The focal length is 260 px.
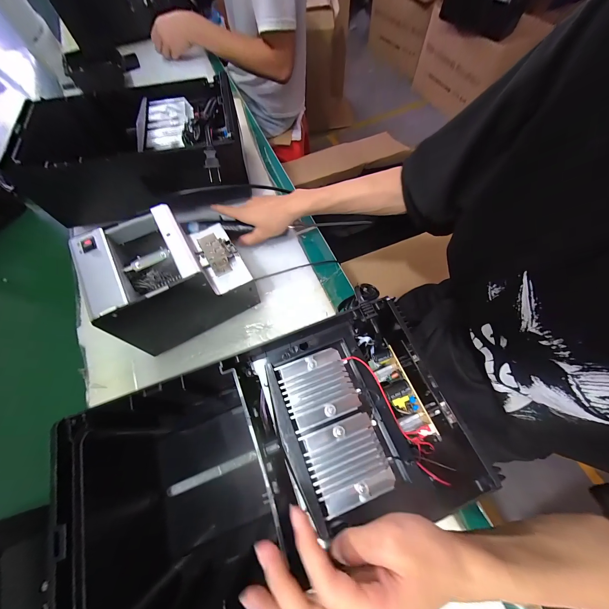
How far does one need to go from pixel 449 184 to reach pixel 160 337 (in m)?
0.420

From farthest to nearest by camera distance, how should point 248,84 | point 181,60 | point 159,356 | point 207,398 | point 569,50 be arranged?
point 248,84
point 181,60
point 159,356
point 207,398
point 569,50

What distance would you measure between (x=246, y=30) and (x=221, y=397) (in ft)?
3.433

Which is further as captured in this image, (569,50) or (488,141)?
(488,141)

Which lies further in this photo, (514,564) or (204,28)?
(204,28)

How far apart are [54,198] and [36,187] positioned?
2.4 centimetres

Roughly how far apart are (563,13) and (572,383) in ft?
8.090

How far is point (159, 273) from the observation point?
1.289 feet

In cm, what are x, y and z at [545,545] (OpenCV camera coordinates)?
(20.1, 20.2, 21.7)

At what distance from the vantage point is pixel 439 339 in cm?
41.2

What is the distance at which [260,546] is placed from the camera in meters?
0.175

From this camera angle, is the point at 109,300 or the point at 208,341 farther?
the point at 208,341

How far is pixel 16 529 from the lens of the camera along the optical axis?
0.274 m

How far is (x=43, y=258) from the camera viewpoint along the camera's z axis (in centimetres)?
58.1

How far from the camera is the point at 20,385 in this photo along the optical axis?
56.1cm

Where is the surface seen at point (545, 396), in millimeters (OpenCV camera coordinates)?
(239, 91, 258)

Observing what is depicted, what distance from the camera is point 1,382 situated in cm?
53.9

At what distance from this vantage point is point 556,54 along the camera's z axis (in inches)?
7.23

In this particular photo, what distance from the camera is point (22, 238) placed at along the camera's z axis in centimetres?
54.6

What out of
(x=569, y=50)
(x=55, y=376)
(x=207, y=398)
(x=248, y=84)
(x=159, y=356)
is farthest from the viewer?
(x=248, y=84)

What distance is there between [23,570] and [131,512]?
0.106 m

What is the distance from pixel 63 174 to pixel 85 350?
27.6cm

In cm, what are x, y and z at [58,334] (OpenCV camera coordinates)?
(-59.1, 7.2, 62.4)
